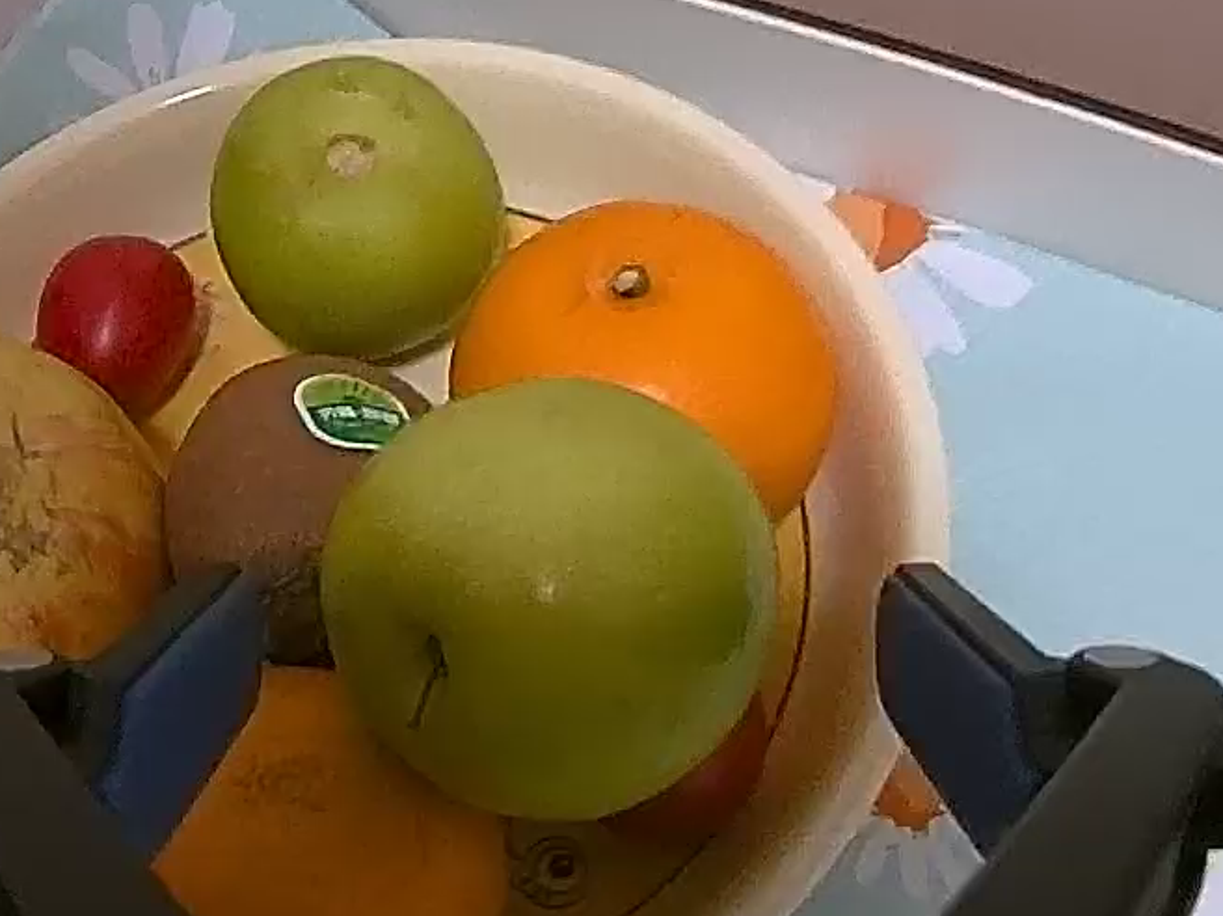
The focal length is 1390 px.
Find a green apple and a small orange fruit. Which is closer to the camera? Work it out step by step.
Green apple: at (553, 565), depth ≈ 14.8 cm
Small orange fruit: at (646, 296), depth ≈ 20.6 cm
Comparison: 14.8 < 20.6
Closer to the camera: green apple
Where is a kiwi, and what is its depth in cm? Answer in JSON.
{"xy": [283, 438], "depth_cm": 19.9}
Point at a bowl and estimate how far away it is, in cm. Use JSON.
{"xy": [574, 136], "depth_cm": 26.8}
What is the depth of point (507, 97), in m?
0.273
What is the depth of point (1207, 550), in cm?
22.6
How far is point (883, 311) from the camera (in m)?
0.225
